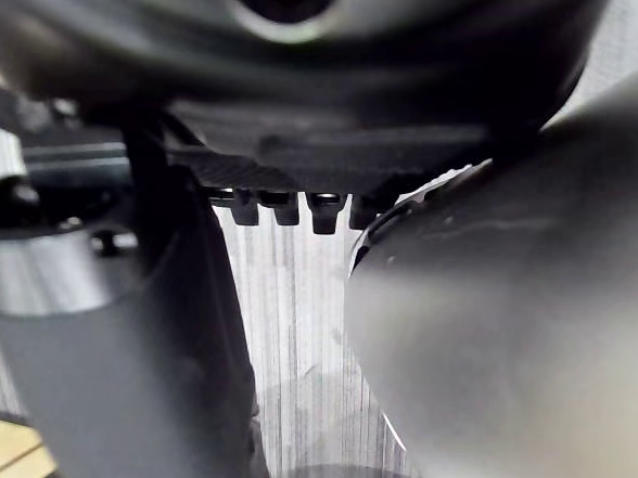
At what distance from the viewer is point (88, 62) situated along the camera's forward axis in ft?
0.15

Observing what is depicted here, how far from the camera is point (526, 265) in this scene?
0.176ft

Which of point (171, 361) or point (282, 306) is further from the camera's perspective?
point (282, 306)

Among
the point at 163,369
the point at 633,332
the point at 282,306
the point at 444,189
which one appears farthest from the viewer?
the point at 282,306

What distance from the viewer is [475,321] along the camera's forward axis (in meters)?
0.06

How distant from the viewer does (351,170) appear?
0.225 feet

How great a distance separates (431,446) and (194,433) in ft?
0.16

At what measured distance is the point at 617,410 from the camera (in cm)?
3.8

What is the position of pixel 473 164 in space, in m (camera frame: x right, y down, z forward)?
(0.032, -0.015, 0.066)

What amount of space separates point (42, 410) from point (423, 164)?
8.3 cm

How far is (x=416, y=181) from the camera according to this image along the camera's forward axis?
7.2 centimetres

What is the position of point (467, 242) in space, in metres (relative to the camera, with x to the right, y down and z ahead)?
(0.031, 0.001, 0.067)

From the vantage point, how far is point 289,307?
655 mm

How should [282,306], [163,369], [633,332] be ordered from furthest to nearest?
[282,306], [163,369], [633,332]

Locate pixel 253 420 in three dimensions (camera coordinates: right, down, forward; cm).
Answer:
(-1.8, 5.0, 9.0)

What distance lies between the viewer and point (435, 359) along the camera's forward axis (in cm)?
6.7

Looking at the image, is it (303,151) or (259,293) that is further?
(259,293)

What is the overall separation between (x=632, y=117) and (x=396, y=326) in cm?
6.0

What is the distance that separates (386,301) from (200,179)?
5.6cm

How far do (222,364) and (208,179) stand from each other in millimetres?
40

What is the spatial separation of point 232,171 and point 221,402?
0.05 metres

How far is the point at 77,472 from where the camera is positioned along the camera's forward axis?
6.3cm
